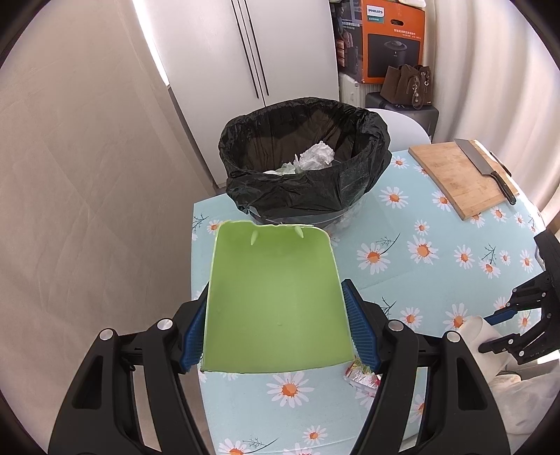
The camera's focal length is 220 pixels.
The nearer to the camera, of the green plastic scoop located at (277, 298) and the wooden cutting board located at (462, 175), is the green plastic scoop.
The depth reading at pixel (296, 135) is 432 mm.
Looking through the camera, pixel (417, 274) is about 319 mm away.
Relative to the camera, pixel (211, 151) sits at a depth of 1371 mm.
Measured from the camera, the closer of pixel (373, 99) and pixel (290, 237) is pixel (290, 237).
